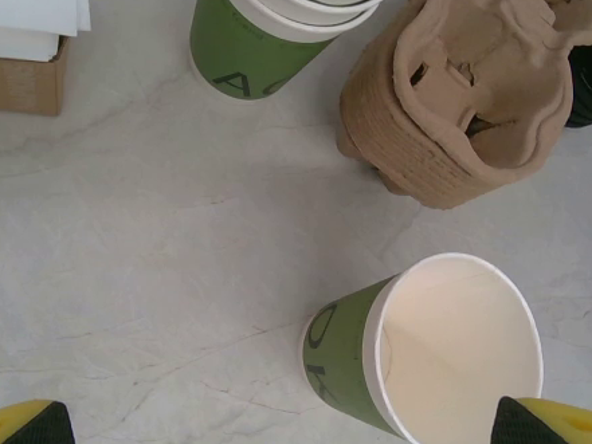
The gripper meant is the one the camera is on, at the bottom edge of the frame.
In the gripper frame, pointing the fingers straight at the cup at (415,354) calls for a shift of 8 cm to the right and 13 cm down.
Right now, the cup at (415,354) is 24 cm from the gripper tips.
